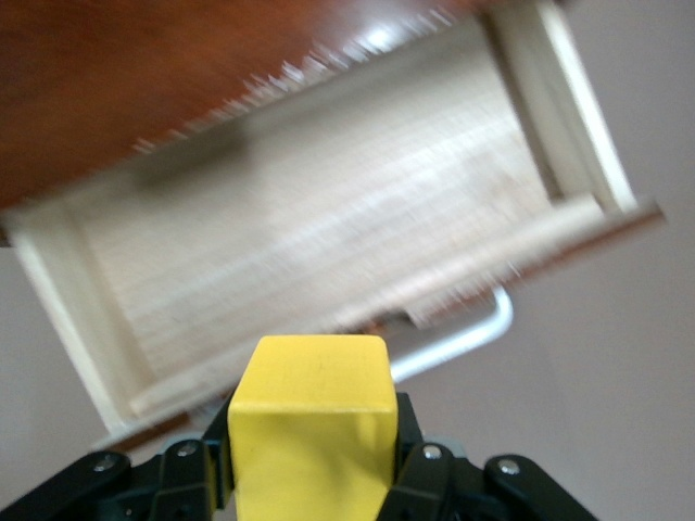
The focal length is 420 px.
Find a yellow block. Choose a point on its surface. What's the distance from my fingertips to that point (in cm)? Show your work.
Where the fingertips would meet: at (322, 415), depth ≈ 16.4 cm
Yellow block: at (315, 409), depth ≈ 12.1 cm
Ahead = object depth - fingertip depth = 12.1 - 16.4 = -4.3 cm
Right of the fingertips ≈ 0.1 cm
Down from the fingertips ≈ -1.7 cm
Straight-line distance = √(ahead² + right² + down²) = √((-4.3)² + 0.1² + (-1.7)²) = 4.6 cm
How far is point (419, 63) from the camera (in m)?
0.268
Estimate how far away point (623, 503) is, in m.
0.407
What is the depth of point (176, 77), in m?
0.182
